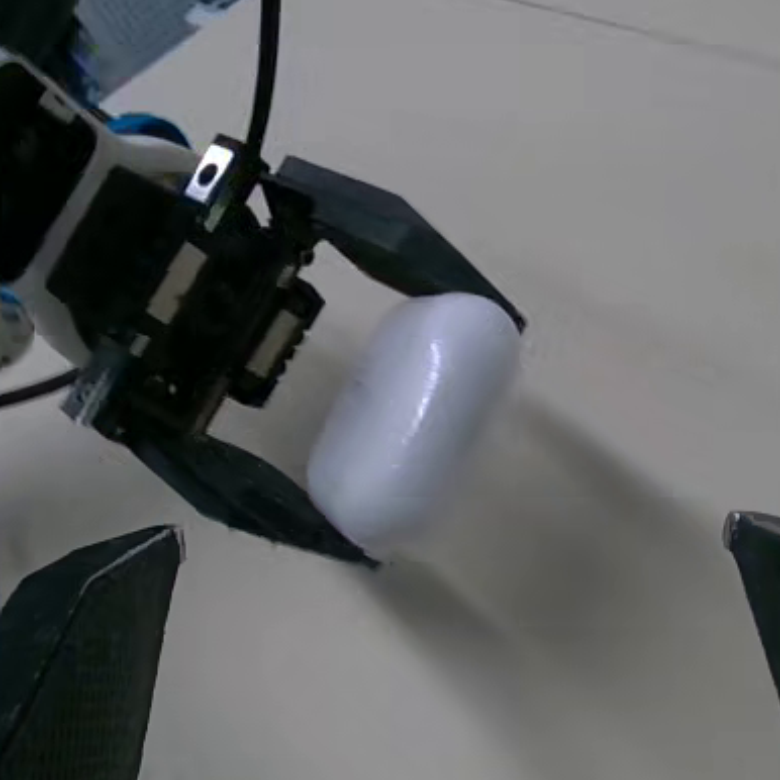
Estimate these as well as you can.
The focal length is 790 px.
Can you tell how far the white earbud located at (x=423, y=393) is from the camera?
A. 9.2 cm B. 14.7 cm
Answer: B
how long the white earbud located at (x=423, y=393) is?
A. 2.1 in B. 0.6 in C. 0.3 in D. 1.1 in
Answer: A
